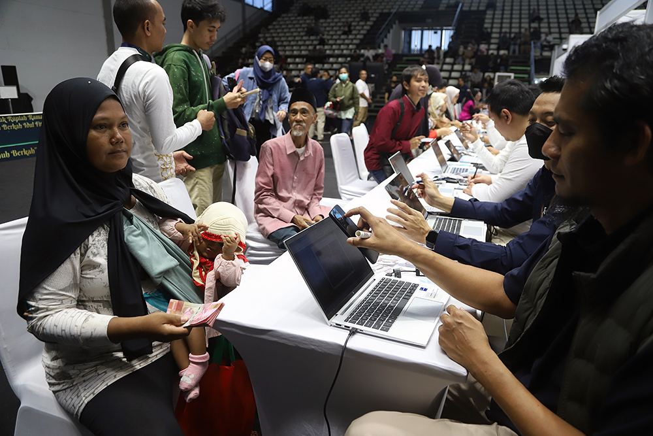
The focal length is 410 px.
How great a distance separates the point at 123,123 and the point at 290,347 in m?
0.87

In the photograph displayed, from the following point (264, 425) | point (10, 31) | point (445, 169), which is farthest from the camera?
point (10, 31)

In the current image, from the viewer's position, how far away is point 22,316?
1.08 m

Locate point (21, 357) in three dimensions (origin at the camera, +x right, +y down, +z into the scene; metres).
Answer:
(-0.95, 0.44, 1.28)

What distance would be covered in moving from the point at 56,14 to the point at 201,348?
10.9 metres

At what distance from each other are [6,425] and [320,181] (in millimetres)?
1958

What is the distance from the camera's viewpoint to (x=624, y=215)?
0.79 metres

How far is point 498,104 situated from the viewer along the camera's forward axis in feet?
8.43

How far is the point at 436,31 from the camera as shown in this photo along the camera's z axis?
63.2 feet

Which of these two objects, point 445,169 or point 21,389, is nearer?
point 21,389

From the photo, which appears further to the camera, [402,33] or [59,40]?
[402,33]

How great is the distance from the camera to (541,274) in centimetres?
104

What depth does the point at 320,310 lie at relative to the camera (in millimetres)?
1251

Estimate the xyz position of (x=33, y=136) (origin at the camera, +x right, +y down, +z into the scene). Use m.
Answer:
(-4.46, -1.23, 6.21)

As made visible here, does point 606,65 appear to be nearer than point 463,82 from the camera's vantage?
Yes

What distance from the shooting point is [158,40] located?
6.70ft

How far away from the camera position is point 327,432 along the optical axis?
1.28 meters

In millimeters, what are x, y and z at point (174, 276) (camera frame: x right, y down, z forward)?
(-523, 202, 1406)

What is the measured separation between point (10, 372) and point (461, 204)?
2.02 meters

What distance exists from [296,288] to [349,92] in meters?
7.34

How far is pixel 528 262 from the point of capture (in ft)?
3.92

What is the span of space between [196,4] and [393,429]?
234 cm

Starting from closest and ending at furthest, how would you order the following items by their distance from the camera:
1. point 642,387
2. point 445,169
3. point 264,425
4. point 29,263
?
point 642,387 → point 29,263 → point 264,425 → point 445,169
